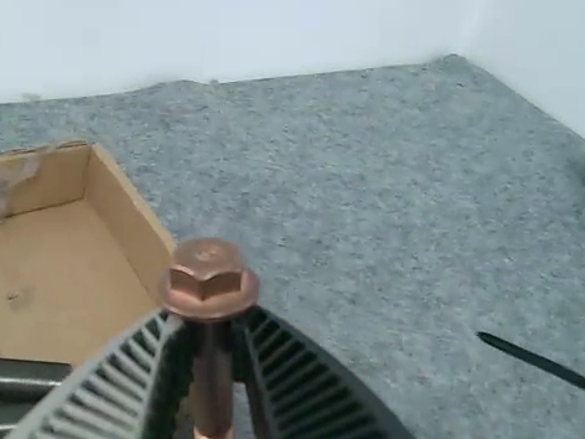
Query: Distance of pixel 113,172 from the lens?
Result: Approx. 34 centimeters
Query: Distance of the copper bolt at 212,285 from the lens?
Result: Approx. 12 centimeters
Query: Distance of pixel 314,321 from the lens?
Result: Approx. 35 centimeters
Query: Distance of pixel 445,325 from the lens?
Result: Approx. 37 centimeters
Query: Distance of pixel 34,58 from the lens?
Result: Approx. 42 centimeters
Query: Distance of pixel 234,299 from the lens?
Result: Approx. 12 centimeters
